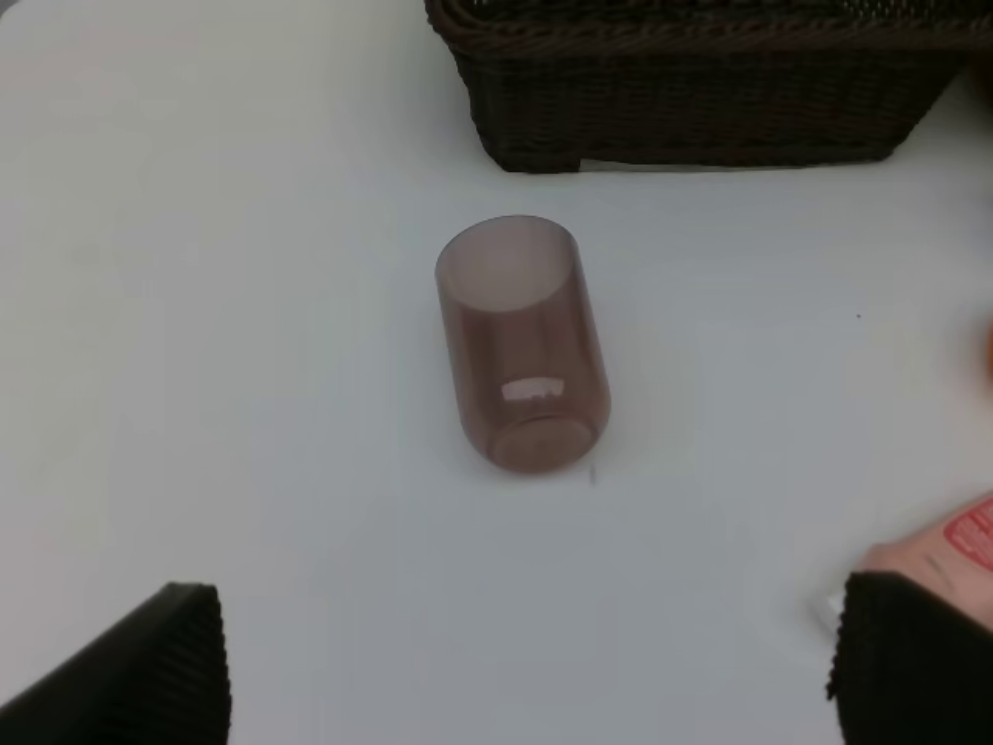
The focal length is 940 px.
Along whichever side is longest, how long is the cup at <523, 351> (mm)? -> 119 mm
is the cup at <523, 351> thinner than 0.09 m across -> yes
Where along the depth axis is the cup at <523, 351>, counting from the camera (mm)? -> 397 mm
